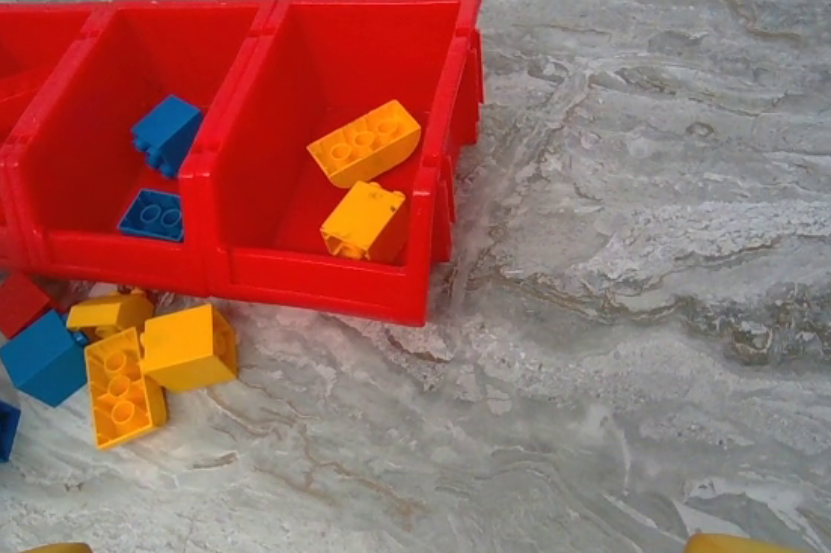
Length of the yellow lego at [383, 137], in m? Roughly 0.063 metres at its longest.
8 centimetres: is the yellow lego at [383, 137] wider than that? no
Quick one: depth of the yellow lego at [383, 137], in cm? Close to 35.0 centimetres.
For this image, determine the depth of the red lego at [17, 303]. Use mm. Depth: 340 millimetres.
